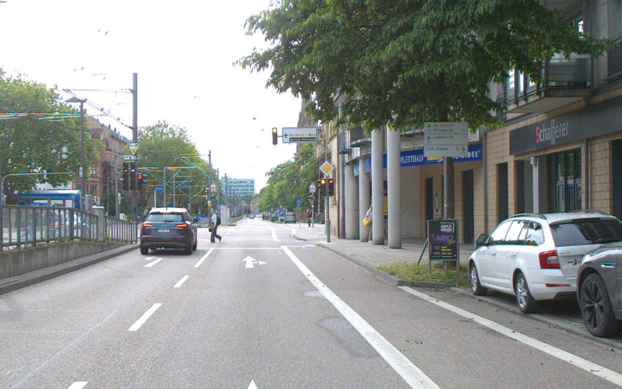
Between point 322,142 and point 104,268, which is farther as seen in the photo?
point 322,142

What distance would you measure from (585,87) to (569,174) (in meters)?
3.48

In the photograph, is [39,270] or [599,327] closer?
[599,327]

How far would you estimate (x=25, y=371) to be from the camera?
7.05 meters

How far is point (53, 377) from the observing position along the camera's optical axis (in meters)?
6.84

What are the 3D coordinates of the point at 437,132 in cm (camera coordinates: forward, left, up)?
(1738, -285, 134)

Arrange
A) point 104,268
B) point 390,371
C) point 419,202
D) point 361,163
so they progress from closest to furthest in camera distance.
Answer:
point 390,371 → point 104,268 → point 361,163 → point 419,202

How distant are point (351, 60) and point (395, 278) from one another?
4997mm

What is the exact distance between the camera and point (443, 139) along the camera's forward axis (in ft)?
57.0

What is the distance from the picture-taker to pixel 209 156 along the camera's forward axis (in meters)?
78.0

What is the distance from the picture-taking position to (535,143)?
2441 cm

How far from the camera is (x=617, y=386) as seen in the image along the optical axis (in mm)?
6806

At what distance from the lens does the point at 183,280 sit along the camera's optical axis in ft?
55.2

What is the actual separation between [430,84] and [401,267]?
4.24m

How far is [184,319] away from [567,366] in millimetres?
5286

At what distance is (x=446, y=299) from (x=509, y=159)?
46.7 feet

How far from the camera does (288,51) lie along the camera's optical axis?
17751 mm

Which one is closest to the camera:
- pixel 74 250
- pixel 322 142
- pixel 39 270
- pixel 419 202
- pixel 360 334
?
pixel 360 334

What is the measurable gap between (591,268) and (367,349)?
3373 millimetres

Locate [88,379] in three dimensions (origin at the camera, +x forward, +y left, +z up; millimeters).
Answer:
(6839, 2055, -1627)

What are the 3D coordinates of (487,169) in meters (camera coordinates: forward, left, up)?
(29.45, -6.75, 0.92)

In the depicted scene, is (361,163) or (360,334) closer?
(360,334)

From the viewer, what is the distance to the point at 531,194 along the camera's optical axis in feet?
87.2
